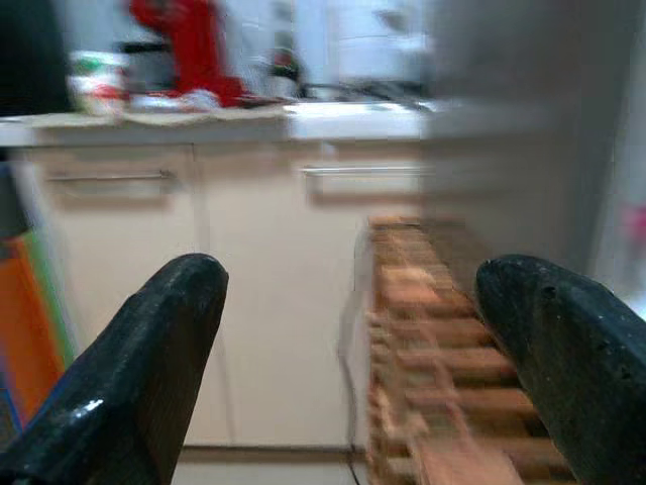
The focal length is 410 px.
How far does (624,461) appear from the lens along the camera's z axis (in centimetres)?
6.2

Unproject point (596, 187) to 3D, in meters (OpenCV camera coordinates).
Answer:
(0.154, -0.029, 0.225)

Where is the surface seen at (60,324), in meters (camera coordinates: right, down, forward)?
(-0.498, 0.163, 0.779)

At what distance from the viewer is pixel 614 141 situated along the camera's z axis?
210 mm

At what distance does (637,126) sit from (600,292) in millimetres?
176

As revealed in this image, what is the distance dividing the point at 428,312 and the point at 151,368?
0.371 metres

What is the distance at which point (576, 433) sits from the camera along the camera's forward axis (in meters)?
0.071

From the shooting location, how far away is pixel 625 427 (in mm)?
61

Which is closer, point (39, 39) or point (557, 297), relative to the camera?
point (557, 297)

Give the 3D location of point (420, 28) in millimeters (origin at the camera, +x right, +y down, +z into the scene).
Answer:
(215, -452, 869)

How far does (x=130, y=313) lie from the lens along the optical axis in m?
0.068

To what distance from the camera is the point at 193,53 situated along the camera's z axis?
0.920 meters

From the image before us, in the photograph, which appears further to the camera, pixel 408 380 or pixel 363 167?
pixel 363 167

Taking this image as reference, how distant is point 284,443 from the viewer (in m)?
0.865

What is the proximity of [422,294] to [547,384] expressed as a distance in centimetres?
35.7

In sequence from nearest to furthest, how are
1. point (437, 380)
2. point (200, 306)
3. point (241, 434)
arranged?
point (200, 306)
point (437, 380)
point (241, 434)

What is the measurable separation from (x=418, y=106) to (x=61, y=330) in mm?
771

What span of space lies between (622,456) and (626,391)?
1.1 cm

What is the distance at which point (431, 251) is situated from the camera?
55.0 cm

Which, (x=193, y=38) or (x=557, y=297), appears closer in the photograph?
(x=557, y=297)

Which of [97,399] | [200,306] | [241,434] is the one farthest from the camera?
[241,434]

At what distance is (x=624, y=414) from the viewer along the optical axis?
6.1cm

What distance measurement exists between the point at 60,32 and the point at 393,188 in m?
0.899
